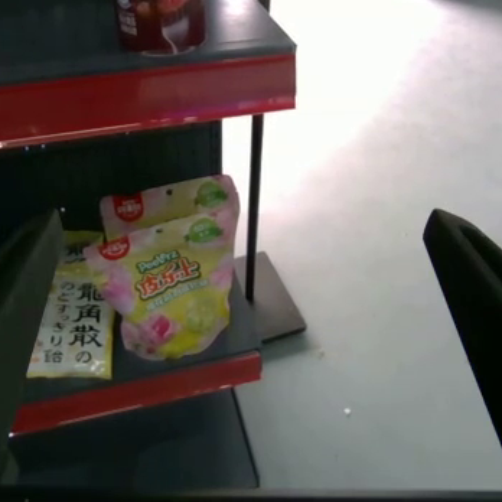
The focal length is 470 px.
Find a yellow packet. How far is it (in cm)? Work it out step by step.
Pixel: (163, 269)
Opposite edges: (113, 307), (232, 272)
Size in pixels = sqrt((232 - 113)**2 + (307 - 272)**2) = 124 px
Real size ~ 15.9 cm
Depth = focal length * real size / size in pixels = 470 * 15.9 / 124 = 60.3 cm
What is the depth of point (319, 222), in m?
1.687
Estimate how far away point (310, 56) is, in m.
2.525
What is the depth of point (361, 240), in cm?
162.7
